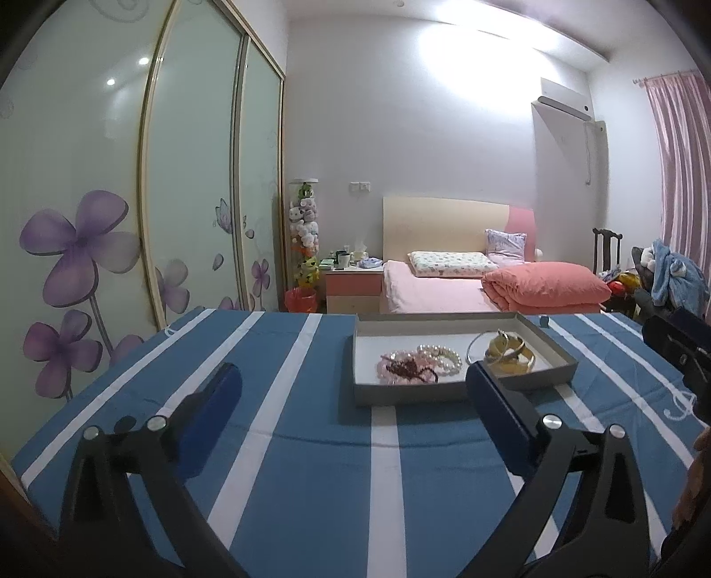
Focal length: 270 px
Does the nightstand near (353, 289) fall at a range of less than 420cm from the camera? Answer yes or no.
yes

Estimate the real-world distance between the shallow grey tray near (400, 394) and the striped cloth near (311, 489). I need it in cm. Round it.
15cm

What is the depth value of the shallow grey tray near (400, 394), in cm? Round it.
29cm

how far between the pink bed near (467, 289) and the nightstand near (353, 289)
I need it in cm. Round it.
87cm

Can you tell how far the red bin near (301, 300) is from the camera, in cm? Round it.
206cm

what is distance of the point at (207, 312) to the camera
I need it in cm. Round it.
58cm

